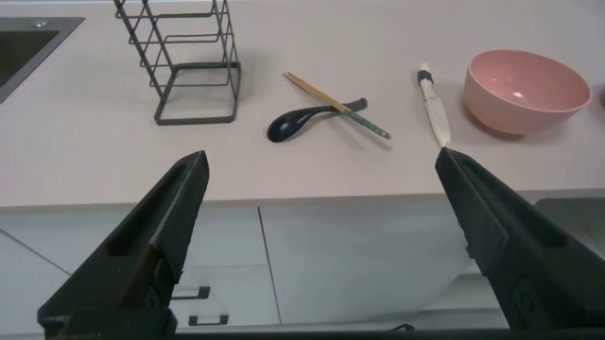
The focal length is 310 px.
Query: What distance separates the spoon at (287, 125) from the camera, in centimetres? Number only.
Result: 42.1
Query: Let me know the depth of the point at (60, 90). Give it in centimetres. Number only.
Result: 50.7
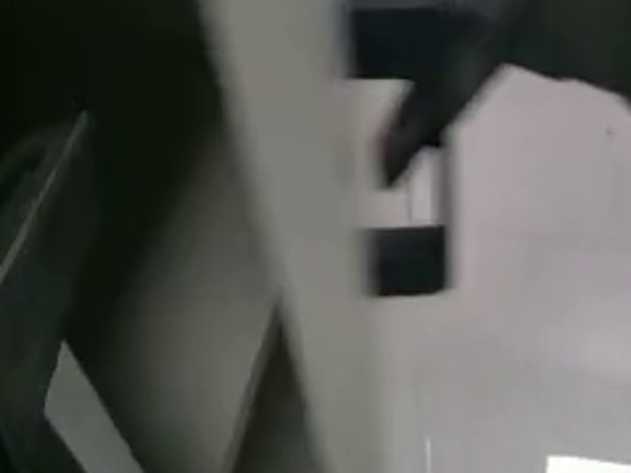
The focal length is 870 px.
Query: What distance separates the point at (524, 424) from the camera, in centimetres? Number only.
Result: 83.1
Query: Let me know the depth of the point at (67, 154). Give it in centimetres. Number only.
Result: 11.5
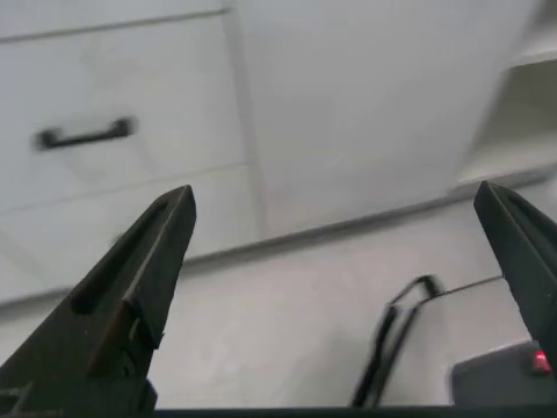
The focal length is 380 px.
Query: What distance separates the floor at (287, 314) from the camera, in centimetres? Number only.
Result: 76.5
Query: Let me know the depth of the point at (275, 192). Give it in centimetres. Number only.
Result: 63.6
